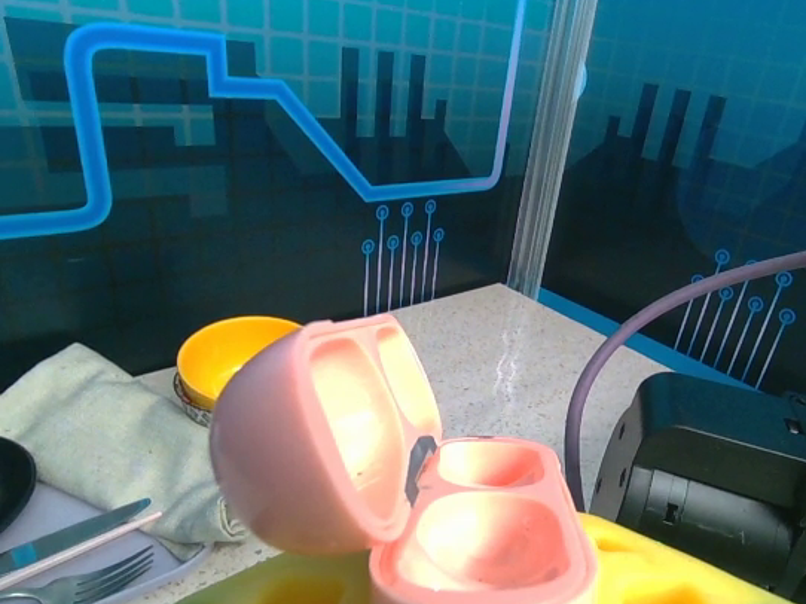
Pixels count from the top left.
Which way along the image's horizontal axis does the salmon-pink charging case located at (484, 567) need to go to meet the lid located at (318, 423)? Reply with left or right.
Left.
To get the knife located at (24, 554) over to the salmon-pink charging case located at (484, 567), would it have to go right or left in the image?
Right.
Toward the fork located at (67, 594), how far does the knife located at (24, 554) need to go in each camera direction: left/right, up/down, forward/back?
3.8 centimetres to the right / 1.6 centimetres down / 1.7 centimetres back.
i need to know: does the lid located at (318, 423) go farther from the camera or closer to the camera when it's moved to the fork located at (67, 594)?
Farther.
in the photo, does the fork located at (67, 594) have to go down or up to get to the lid located at (318, 423)?
Up.
Does the knife located at (24, 554) have to move farther from or closer to the camera to get to the salmon-pink charging case located at (484, 567)?
Closer.
Is a finger opening of 6 centimetres too small for the lid located at (318, 423)? Yes or no?
No.
